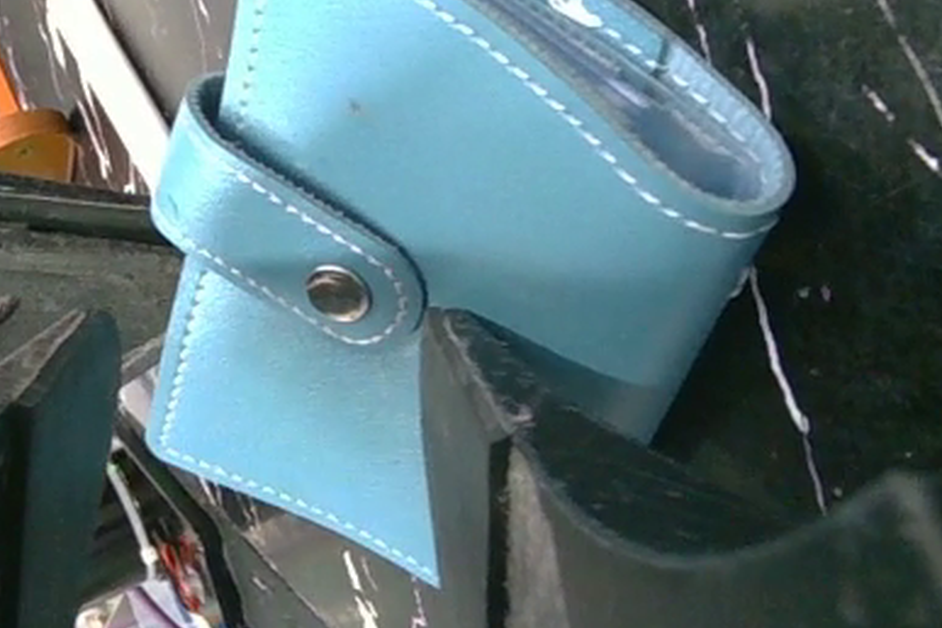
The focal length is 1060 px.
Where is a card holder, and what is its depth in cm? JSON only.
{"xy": [463, 144], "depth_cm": 12.1}
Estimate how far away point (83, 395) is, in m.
0.123
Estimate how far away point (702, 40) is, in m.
0.111
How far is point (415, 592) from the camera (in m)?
0.246
